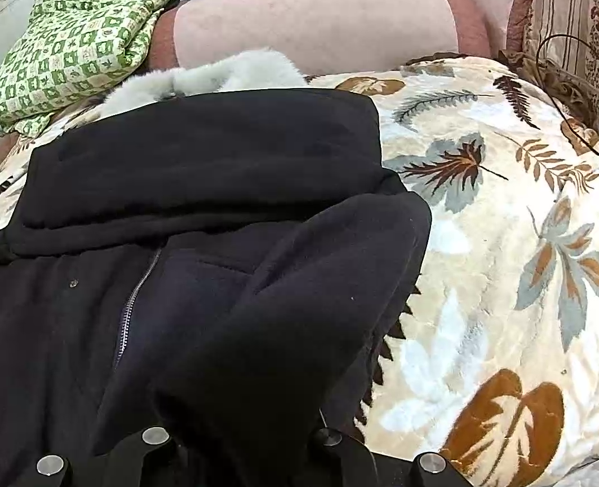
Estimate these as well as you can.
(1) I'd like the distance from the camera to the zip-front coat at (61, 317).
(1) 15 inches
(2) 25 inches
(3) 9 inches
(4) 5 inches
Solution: 3
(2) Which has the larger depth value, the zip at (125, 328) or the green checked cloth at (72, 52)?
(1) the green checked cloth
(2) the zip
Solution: 1
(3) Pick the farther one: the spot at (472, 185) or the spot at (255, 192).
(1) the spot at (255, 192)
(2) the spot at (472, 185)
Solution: 2
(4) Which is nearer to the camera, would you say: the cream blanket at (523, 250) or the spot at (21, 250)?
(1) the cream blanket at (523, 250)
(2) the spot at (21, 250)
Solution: 1
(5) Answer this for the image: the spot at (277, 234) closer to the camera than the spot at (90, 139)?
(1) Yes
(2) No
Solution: 1
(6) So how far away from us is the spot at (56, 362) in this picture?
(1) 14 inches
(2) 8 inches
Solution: 2
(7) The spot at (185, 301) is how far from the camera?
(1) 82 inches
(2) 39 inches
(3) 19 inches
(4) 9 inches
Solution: 4
